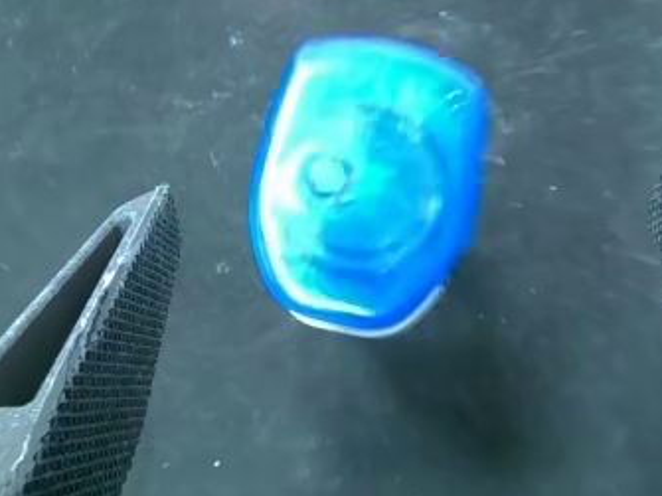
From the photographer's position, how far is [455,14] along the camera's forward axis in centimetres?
26.2

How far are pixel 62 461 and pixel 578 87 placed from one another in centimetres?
23.9

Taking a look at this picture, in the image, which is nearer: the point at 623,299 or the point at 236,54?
the point at 623,299

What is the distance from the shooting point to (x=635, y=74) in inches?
9.96

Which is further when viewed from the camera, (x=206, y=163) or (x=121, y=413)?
(x=206, y=163)

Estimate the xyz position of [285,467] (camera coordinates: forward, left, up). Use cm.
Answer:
(24.0, 1.6, -8.1)

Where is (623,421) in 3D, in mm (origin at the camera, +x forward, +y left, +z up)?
(234, -109, -65)

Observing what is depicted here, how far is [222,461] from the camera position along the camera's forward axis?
24.1 cm

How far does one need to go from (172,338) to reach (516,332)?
0.13 meters

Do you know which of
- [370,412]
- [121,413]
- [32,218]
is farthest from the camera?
[32,218]

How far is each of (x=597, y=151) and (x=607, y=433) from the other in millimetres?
109

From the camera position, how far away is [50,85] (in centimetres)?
26.8

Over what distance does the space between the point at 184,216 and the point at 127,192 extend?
2.6cm

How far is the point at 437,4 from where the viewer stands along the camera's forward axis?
0.26 metres

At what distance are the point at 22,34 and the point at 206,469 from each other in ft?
0.64

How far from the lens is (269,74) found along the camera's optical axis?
0.26 meters

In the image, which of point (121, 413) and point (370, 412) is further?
point (370, 412)

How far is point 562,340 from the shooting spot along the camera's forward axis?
0.789 ft

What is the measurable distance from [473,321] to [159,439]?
0.13 metres

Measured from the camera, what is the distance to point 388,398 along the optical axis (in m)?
0.24

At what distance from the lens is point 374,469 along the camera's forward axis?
0.24 m

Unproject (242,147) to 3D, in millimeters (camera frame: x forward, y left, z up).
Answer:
(260, 36, 41)

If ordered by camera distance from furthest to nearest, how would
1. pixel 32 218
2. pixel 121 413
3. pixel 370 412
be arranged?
pixel 32 218
pixel 370 412
pixel 121 413
